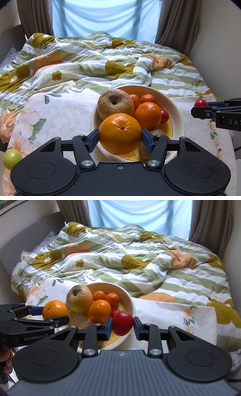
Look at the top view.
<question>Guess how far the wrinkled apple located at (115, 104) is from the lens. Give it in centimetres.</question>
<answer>about 20.0 cm</answer>
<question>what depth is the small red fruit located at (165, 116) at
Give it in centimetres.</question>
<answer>about 23.3 cm</answer>
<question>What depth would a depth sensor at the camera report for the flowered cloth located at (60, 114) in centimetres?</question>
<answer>about 24.6 cm</answer>
